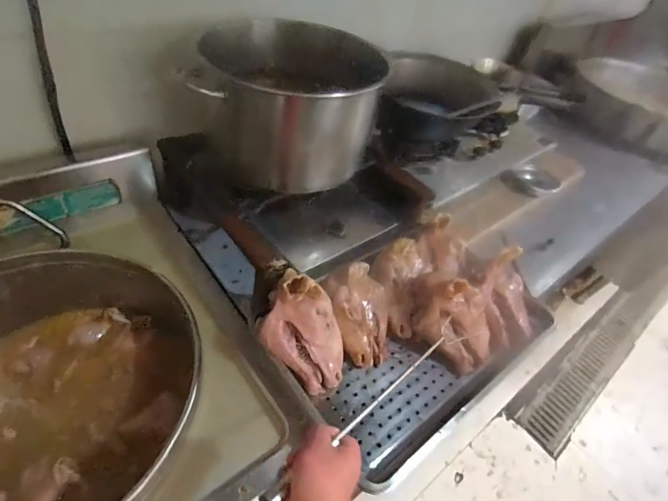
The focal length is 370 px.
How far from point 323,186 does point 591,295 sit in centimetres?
174.1

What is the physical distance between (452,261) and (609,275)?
147.3 cm

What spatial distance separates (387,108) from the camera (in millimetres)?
1021

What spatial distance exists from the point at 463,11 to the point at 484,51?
0.707ft

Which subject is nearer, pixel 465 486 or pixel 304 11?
pixel 465 486

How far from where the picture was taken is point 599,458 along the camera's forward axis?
1.470m

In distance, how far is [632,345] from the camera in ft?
6.224

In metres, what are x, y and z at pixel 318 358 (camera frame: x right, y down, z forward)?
(-0.028, 0.194, 0.659)

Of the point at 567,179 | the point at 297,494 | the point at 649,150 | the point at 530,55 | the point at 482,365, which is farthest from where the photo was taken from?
the point at 530,55

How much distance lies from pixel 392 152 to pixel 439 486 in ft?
3.764

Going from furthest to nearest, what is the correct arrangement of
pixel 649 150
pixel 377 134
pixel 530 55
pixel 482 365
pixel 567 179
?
pixel 530 55 → pixel 649 150 → pixel 567 179 → pixel 377 134 → pixel 482 365

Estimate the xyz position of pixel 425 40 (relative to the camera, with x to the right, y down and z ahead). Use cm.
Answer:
(46.7, -107.5, 196.9)

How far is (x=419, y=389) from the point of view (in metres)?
0.719

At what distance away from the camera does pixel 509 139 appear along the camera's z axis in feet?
4.647

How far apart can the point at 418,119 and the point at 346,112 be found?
1.173 feet

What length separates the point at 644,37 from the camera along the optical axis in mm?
1896

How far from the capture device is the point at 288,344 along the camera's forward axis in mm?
665

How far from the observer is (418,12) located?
1920mm

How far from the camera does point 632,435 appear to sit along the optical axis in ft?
5.122

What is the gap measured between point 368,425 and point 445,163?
0.768m

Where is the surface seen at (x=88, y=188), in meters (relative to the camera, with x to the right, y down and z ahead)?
(-0.609, -0.153, 0.900)

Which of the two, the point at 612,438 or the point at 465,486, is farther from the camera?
the point at 612,438

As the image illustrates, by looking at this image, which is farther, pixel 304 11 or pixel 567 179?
pixel 304 11
